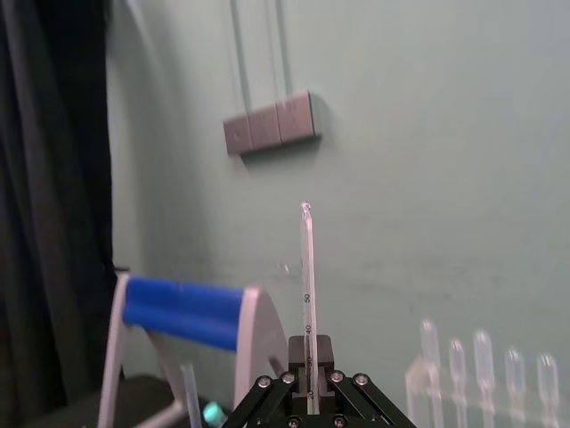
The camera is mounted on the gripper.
### Tell me the distance from the viewpoint to the point at (432,266). Answer in cm. No need to be exact. Format: JSON
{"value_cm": 64}

### Of the point at (175,403) and the point at (278,344), which lies nearer to the camera? Format: JSON
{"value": "point at (278,344)"}

### Estimate depth: the point at (175,368). Answer in cm. No need to be exact. Format: JSON
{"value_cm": 62}

### Distance from camera to the point at (374,212): does it exceed 140 cm? Format: JSON
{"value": false}

### Estimate depth: the point at (370,123). Answer in cm. No need to be exact. Format: JSON
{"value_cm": 68}

### Checking: how far is the point at (370,123) from the point at (374,212), in cm? No need to be exact. Format: JSON
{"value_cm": 17}

